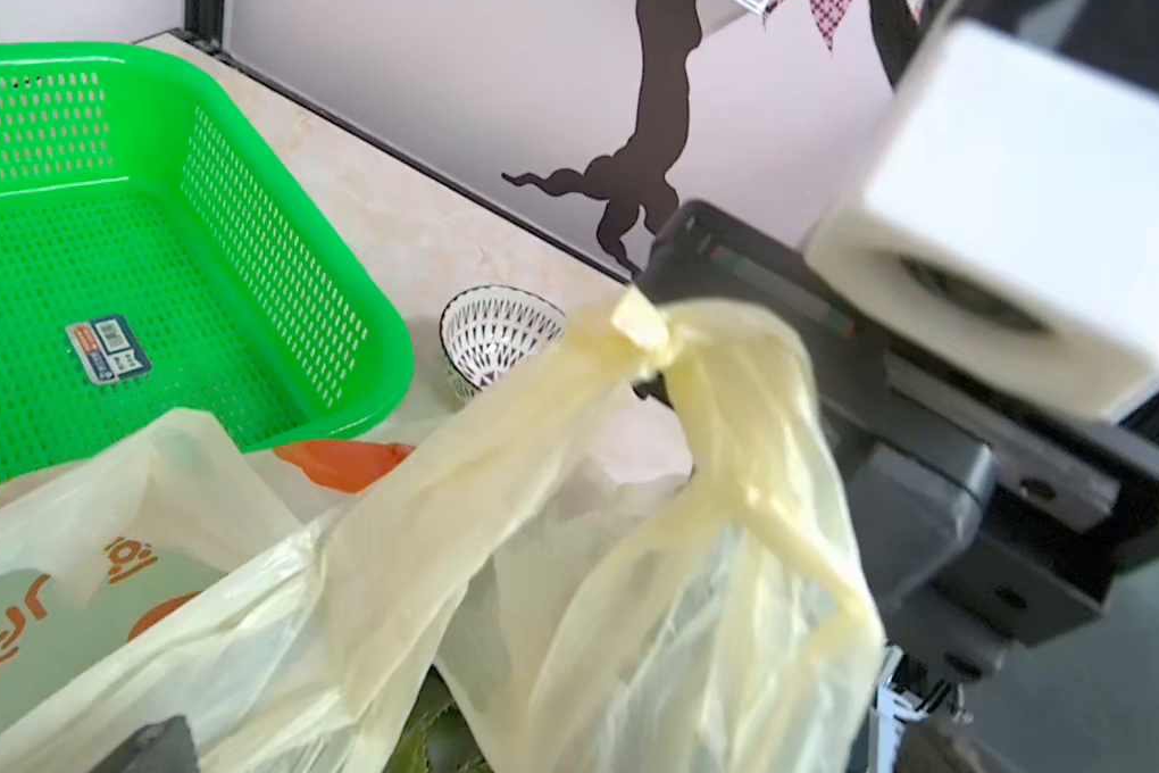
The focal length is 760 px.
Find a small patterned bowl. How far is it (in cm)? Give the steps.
Pixel: (493, 331)
Endpoints: (444, 361), (535, 294)
Apparent size = √((535 - 444)² + (361 - 294)²) = 113 px
True size ≈ 8.6 cm
Depth = focal length × true size / apparent size = 760 × 8.6 / 113 = 57.8 cm
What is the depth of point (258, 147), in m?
0.551
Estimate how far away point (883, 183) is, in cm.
7.5
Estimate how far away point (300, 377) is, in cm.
52.5
